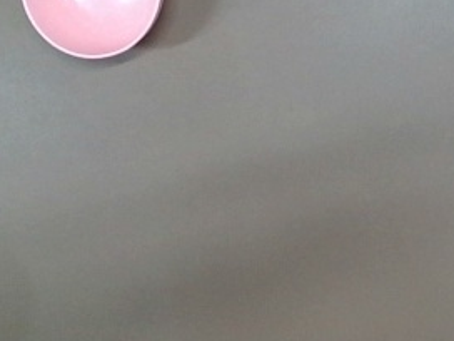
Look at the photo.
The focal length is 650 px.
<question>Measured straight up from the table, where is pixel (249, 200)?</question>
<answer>0.0 in</answer>
